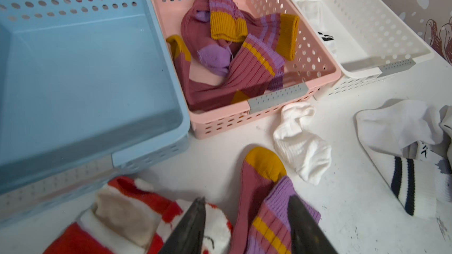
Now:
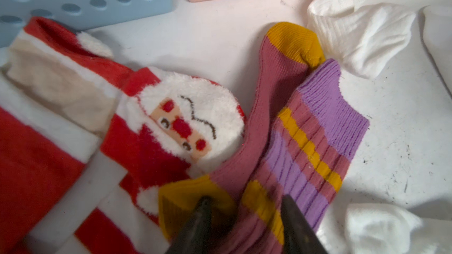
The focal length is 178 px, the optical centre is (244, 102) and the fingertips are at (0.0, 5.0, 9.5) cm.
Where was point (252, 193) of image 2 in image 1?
out of view
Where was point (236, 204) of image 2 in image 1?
out of view
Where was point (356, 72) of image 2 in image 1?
[305, 181]
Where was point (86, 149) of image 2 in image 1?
out of view
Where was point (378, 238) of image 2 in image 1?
out of view
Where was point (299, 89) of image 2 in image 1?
[265, 201]
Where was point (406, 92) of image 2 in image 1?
[350, 182]
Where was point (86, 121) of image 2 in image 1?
[138, 239]
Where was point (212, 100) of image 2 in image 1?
[212, 221]
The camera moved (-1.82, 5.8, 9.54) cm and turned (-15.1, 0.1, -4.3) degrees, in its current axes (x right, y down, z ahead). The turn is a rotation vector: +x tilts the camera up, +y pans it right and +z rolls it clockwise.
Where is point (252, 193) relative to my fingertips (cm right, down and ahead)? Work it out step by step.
Match in image 1: out of view, so can't triangulate
Estimated depth ~ 8.7 cm
Right of the camera ~ 0.4 cm
Down from the camera ~ 4.2 cm
From the fingertips = (right, down, depth) - fingertips = (0.4, 4.2, 8.7) - (0.0, 5.0, 9.5) = (0.4, -0.8, -0.8) cm
If I closed now, would that point be between the fingertips? maybe
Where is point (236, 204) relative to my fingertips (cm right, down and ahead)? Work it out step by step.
Match in image 1: out of view, so can't triangulate
Estimated depth ~ 8.6 cm
Right of the camera ~ -0.4 cm
Down from the camera ~ 4.6 cm
From the fingertips = (right, down, depth) - fingertips = (-0.4, 4.6, 8.6) - (0.0, 5.0, 9.5) = (-0.4, -0.4, -0.9) cm
If I closed now, would that point be between the fingertips? yes
